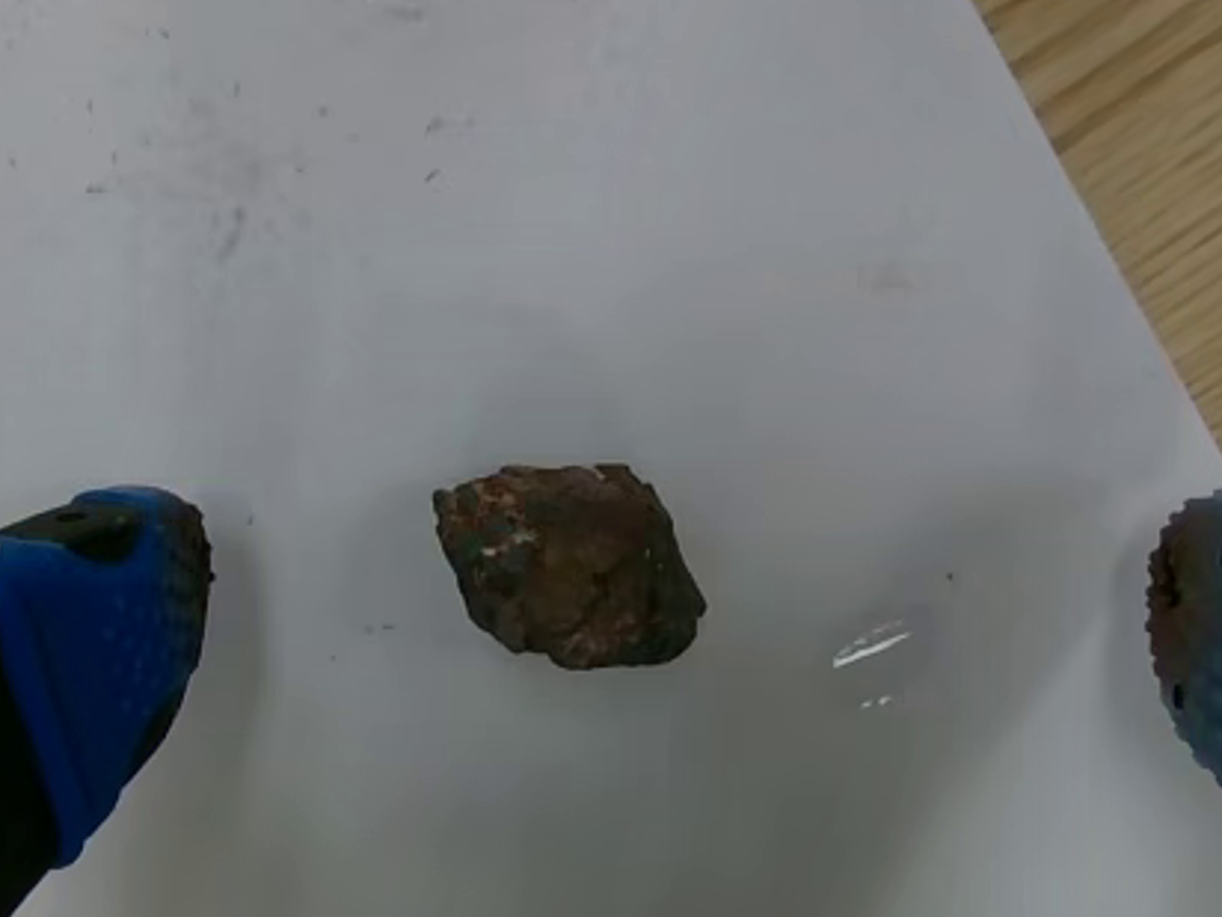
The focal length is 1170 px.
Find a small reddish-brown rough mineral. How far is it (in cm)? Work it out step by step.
Location: (565, 565)
Opposite edges: (454, 571), (685, 564)
Span in the image = √((685 - 454)² + (571 - 564)²) = 231 px
Physical span ≈ 2.2 cm
Depth = focal length × physical span / span in the image = 1170 × 2.2 / 231 = 11.1 cm
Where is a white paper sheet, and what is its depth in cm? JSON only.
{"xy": [517, 111], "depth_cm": 10.7}
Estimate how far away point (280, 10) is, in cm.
10.4
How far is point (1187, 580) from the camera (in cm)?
10.5
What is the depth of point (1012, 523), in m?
0.123
